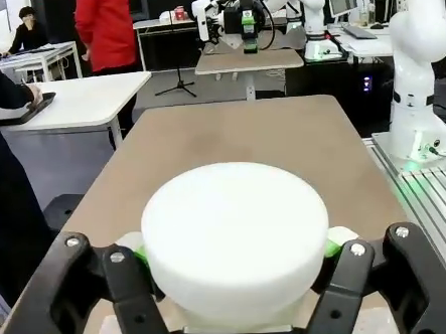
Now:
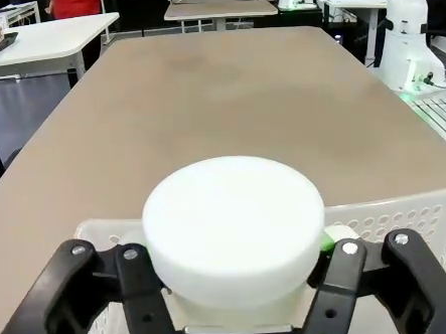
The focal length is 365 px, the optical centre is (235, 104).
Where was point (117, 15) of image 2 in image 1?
[149, 74]
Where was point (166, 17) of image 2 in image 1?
[197, 71]
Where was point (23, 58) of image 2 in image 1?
[61, 124]
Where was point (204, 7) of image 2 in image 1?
[234, 58]
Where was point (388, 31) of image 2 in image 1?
[396, 103]
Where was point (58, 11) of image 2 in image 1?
[95, 60]
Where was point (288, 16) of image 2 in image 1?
[314, 66]
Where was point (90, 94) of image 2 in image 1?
[120, 175]
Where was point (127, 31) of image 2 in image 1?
[164, 69]
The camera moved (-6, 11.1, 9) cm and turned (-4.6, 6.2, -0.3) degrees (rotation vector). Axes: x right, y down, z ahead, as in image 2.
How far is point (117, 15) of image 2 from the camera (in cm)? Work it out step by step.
In image 1: (149, 74)
Lens distortion: too large to triangulate
Depth by eye ≈ 143.6 cm
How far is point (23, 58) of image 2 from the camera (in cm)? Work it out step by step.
In image 1: (61, 124)
Lens distortion: too large to triangulate
Depth by eye ≈ 95.8 cm
